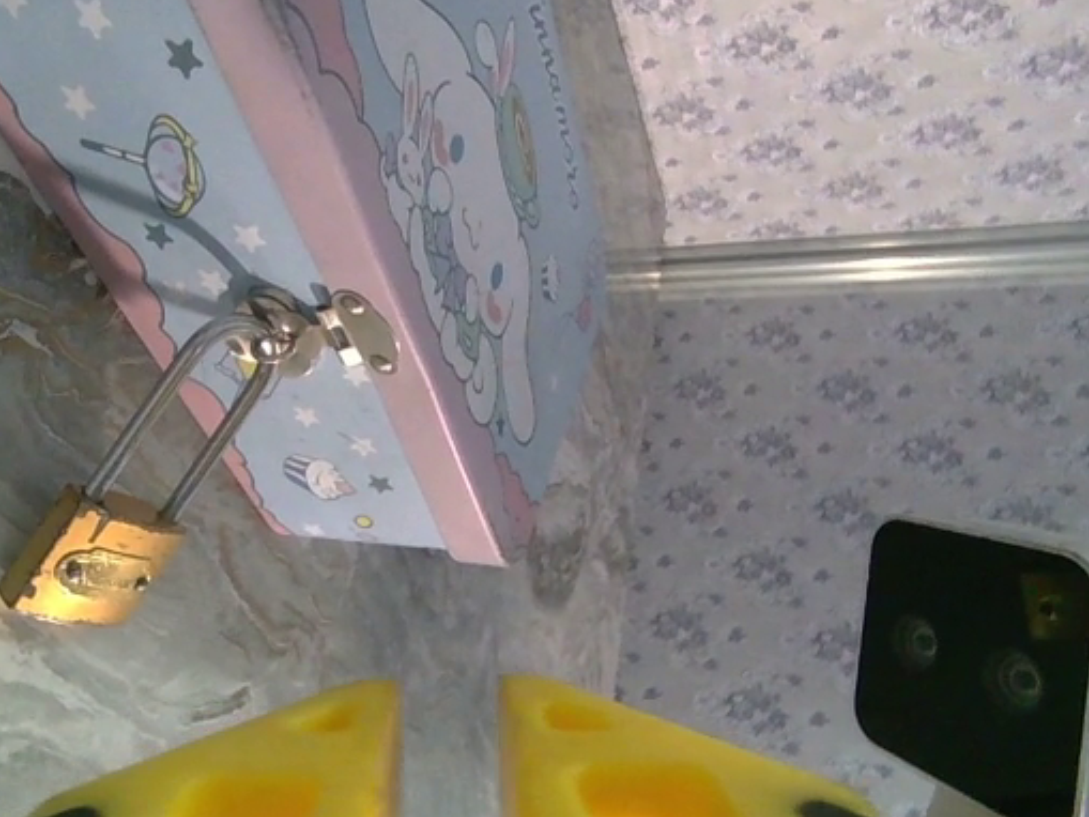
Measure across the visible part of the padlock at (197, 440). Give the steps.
True size ≈ 8.9 cm
Edges: (16, 608), (356, 295)
Size in the image = √((356 − 16)² + (608 − 295)²) = 462 px
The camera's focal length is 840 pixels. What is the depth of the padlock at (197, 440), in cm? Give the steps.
Depth = focal length × true size ÷ size in the image = 840 × 8.9 ÷ 462 = 16.2 cm
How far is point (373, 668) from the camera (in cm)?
30.4
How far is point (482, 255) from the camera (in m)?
0.20
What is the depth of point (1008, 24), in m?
0.57
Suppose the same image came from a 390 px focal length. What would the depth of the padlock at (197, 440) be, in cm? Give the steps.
Depth = focal length × true size ÷ size in the image = 390 × 8.9 ÷ 462 = 7.5 cm
